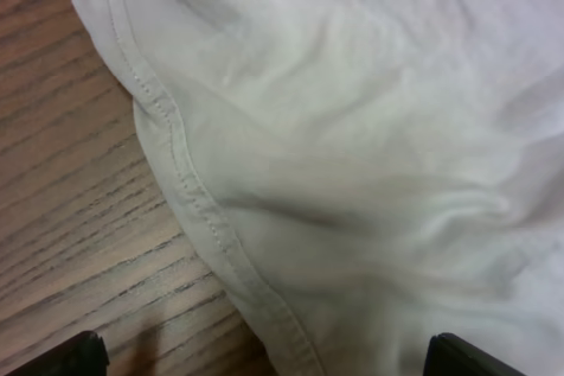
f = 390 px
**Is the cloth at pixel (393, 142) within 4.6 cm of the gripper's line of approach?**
nope

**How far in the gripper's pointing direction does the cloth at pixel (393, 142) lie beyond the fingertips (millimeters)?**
roughly 65 mm

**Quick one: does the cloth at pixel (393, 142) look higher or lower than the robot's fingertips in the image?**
higher

